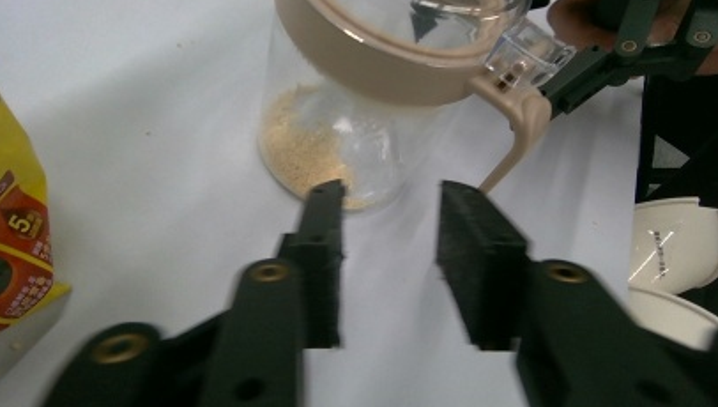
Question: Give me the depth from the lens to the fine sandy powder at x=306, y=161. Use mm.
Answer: It's roughly 170 millimeters from the lens.

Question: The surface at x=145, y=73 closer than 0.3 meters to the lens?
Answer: yes

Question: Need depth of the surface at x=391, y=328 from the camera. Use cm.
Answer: Looks like 17 centimeters.

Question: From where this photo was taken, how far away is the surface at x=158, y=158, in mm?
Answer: Roughly 169 millimeters from the viewpoint.

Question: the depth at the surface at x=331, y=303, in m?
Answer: I'd say 0.08 meters.

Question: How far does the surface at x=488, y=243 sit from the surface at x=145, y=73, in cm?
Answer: The distance is about 19 centimeters.

